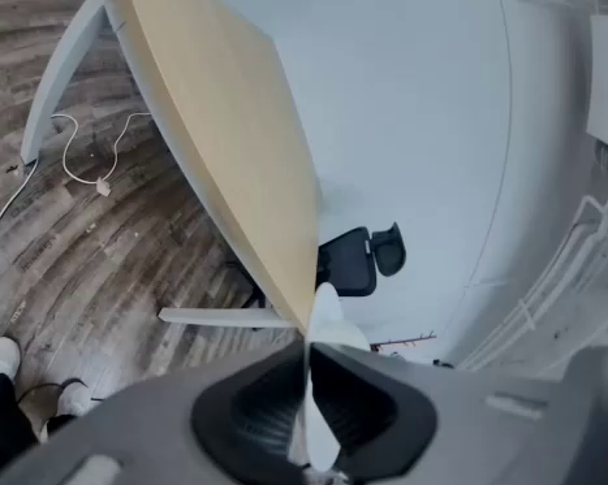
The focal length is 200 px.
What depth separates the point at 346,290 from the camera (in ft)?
3.31

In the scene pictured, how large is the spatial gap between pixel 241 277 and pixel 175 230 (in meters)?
0.62

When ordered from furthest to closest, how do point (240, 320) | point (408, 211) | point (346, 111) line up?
point (408, 211) → point (346, 111) → point (240, 320)

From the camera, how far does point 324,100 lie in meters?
0.87

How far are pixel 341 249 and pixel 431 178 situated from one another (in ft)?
2.37

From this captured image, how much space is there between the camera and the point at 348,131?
0.97 metres

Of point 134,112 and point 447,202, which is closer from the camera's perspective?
point 134,112

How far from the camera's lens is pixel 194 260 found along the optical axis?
100.0cm

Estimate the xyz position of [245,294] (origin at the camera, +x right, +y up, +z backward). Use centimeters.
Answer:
(-43.4, -38.8, -139.4)

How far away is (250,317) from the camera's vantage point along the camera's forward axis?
64.1 cm

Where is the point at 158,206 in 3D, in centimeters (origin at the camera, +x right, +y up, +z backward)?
(-70.9, 18.3, -81.7)

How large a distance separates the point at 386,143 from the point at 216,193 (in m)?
1.05

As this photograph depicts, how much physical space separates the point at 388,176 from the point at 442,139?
383mm

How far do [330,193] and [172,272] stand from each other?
999 millimetres

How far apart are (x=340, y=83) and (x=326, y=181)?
54.0 cm

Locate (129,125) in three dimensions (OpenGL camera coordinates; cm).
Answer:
(-80.5, 55.7, -64.9)

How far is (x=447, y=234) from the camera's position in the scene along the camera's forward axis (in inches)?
51.40

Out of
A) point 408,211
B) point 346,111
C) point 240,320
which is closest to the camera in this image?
point 240,320

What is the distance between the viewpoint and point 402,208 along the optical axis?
1.23 meters

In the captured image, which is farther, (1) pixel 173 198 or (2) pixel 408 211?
(2) pixel 408 211

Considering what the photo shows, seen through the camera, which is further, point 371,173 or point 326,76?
point 371,173

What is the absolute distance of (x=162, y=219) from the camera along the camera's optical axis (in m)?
0.83

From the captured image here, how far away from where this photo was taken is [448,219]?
1231mm
